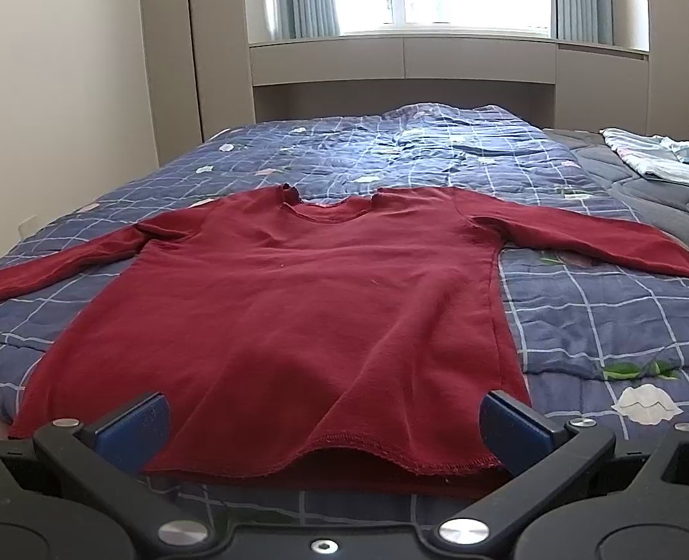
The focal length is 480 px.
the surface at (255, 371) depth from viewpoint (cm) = 30
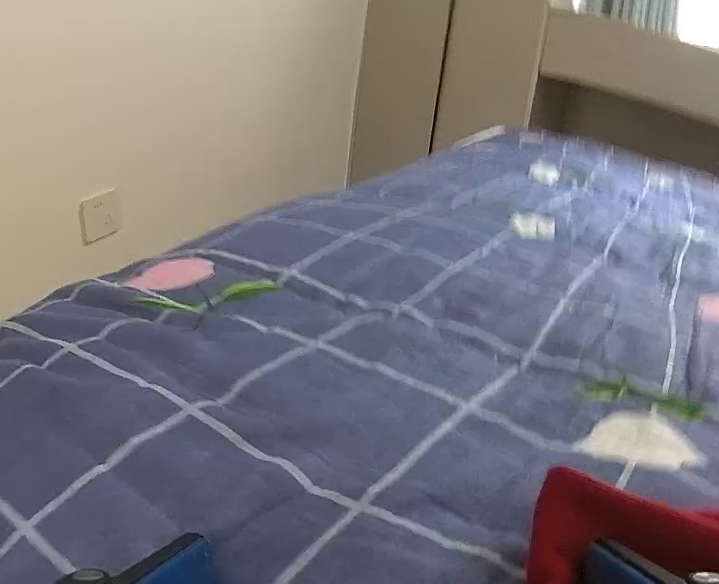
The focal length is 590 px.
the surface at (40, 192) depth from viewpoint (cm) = 94
